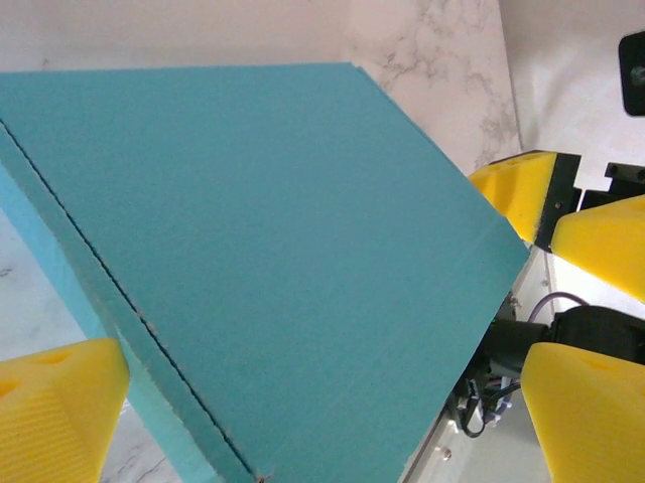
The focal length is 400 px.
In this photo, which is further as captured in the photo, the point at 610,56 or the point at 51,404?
the point at 610,56

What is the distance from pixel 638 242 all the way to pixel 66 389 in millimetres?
164

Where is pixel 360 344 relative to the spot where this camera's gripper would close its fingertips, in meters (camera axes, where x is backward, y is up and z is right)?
(-0.017, 0.000, 0.010)

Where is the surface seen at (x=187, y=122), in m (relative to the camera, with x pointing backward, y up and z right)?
(-0.134, 0.040, -0.045)

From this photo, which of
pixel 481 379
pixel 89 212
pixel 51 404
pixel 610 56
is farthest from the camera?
pixel 610 56

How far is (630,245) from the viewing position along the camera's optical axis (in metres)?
0.130

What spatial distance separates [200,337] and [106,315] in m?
0.022

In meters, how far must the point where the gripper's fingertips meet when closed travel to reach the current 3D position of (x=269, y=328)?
0.017

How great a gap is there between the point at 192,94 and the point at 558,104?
597 millimetres

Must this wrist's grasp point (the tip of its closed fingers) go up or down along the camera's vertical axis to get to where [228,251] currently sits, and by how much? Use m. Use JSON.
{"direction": "up", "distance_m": 0.027}

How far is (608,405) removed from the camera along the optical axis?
6.8 centimetres

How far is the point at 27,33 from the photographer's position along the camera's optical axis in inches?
5.44

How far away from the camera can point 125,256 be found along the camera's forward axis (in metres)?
0.096

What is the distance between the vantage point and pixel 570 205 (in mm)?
244

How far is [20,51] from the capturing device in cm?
13.7

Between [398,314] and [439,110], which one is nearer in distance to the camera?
[398,314]

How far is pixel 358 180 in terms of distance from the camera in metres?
0.159

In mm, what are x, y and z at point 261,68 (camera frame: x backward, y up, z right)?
(-179, 78, -27)

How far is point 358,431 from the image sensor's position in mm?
98

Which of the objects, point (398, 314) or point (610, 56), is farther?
point (610, 56)

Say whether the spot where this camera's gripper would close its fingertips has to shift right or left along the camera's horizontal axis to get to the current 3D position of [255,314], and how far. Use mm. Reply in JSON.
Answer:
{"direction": "left", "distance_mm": 18}

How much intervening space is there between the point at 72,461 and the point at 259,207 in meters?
0.078

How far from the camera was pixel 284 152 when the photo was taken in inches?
5.80

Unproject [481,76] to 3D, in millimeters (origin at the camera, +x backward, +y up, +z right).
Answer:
(-460, 192, 188)

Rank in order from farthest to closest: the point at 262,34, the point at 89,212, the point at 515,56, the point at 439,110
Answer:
the point at 515,56, the point at 439,110, the point at 262,34, the point at 89,212

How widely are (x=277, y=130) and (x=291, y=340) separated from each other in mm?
86

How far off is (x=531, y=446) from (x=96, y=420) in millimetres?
697
